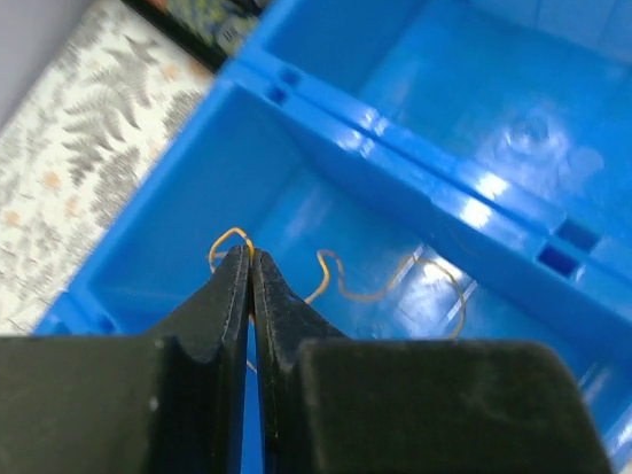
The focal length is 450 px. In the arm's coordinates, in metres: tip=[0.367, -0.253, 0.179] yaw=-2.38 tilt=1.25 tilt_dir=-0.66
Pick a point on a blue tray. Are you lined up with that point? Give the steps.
Blue tray: at (263, 163)
Where the gripper would land if lowered vertically: (350, 309)
Offset right in the picture ≈ -0.039 m
Offset up in the picture ≈ 0.085 m
Picture right, in the arm's axes = (cos(yaw), sin(yaw)) = (cos(-2.38), sin(-2.38)) = (-0.724, -0.690)
Picture up, in the arm's axes = (-sin(yaw), cos(yaw)) = (0.690, -0.724)
Move = offset right · picture right + offset up · picture up = -0.039 · (-0.724, -0.690) + 0.085 · (0.690, -0.724) = (0.087, -0.035) m
Goal = tip + move = (0.367, -0.253) + (0.087, -0.035) = (0.454, -0.288) m
Length of the move = √(0.087² + (-0.035)²) = 0.094 m
Lined up (within 0.02 m)? 0.094 ≥ 0.02, so no
